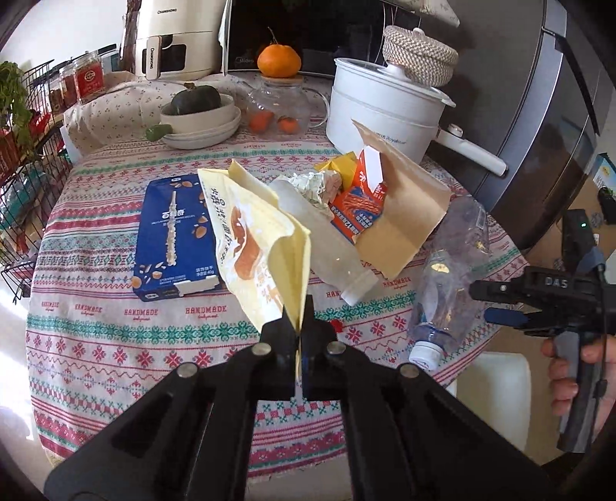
deeper object, point <164, 425> vs point <222, 163> = point <222, 163>
viewer distance to point <174, 316> = 19 centimeters
point <199, 145> depth value = 37 centimeters
lens-to-point <329, 411> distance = 16 centimeters
